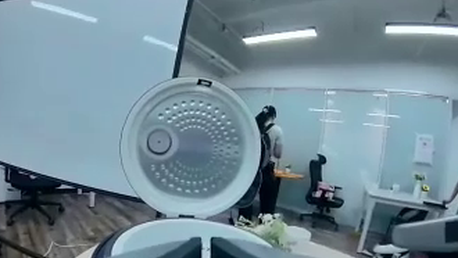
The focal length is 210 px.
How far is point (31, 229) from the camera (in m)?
1.551
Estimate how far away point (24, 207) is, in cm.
172.3
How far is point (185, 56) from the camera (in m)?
4.018
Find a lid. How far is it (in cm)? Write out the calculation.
Pixel: (190, 147)
Opposite edges: (120, 148), (258, 148)
Span in pixels = 258 − 120 = 138 px
Real span ≈ 26.6 cm
Distance = focal length × real span ÷ span in pixels = 210 × 26.6 ÷ 138 = 40.5 cm
